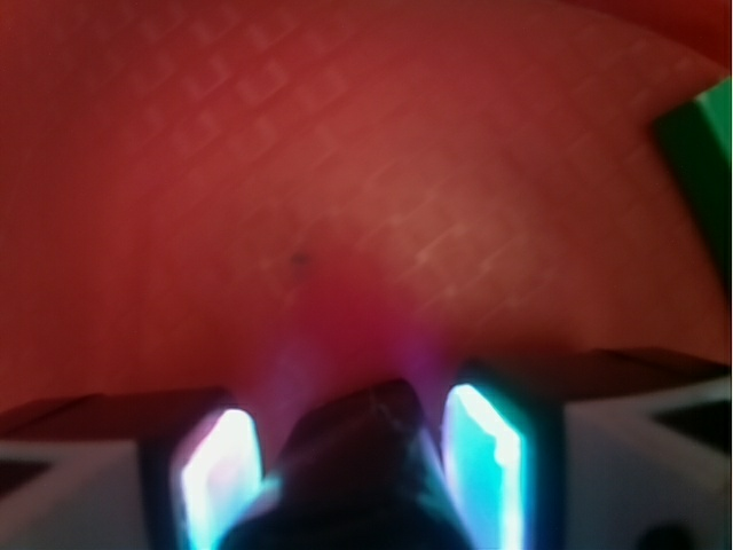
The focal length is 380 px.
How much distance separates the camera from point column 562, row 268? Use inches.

The depth is 2.8 in.

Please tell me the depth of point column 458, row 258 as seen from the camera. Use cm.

7.1 cm, roughly.

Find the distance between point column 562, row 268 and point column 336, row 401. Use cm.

I'd say 5.0 cm.

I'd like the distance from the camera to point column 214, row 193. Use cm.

Approximately 7.3 cm.

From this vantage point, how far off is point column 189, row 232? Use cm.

Roughly 7.4 cm from the viewpoint.

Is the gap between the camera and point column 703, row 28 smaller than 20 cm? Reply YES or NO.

YES

